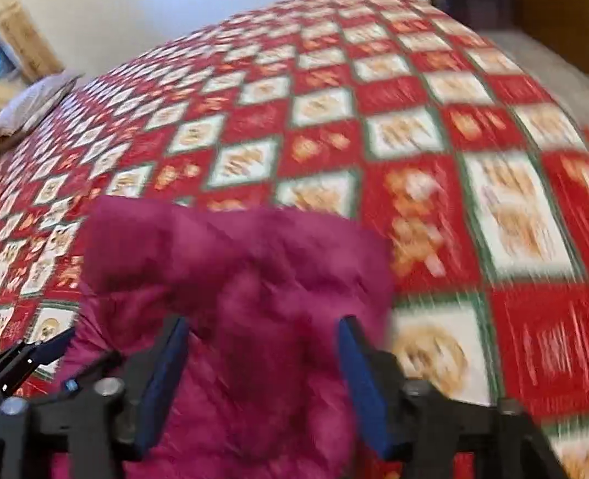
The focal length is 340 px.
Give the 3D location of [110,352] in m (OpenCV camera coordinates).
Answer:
(-0.130, 0.082, 0.207)

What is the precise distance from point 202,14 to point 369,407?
2302 mm

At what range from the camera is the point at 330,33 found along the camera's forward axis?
24.86 inches

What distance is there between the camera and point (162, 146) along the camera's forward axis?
0.478 meters

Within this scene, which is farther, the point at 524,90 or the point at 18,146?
the point at 18,146

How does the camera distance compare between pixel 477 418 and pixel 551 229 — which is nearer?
pixel 477 418

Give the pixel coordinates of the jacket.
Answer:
[246,278]

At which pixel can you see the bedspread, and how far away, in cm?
[488, 135], 30.7 cm

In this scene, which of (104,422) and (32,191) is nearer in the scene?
(104,422)

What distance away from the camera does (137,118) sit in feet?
1.979

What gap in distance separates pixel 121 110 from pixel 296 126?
1.703 ft

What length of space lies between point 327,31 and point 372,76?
300 millimetres

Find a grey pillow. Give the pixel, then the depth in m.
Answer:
(26,113), 1.041 m

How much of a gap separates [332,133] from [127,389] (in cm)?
35.5

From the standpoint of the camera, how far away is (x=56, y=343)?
22.5 centimetres

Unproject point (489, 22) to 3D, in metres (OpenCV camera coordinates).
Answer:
(1.637, -1.725, 1.982)

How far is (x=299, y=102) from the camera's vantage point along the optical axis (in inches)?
17.63

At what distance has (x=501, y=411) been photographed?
7.1 centimetres

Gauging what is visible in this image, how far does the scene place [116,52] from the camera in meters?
1.853

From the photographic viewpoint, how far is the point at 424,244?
0.822ft
